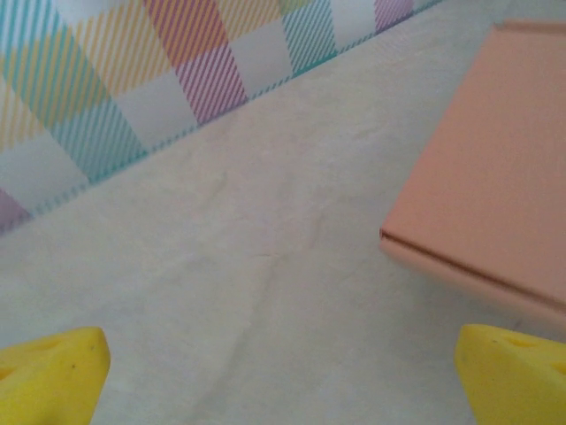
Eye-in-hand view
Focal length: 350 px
How far from the camera would you say the box near [495, 169] is, in centimeters? A rough figure will do.
=> 17 centimeters
Judging from the image, how far is the box near [495, 169] from the spot at [349, 130], in centimeters? A rough figure will do.
=> 26 centimeters
If I drew a straight line from the spot at [550, 366] to the spot at [141, 320], how long would it be, in centimeters? A rough figure will do.
=> 30 centimeters
Find the distance between the spot at [366, 305] and the spot at [507, 112]. (in centimeters) A rough figure will do.
=> 16 centimeters
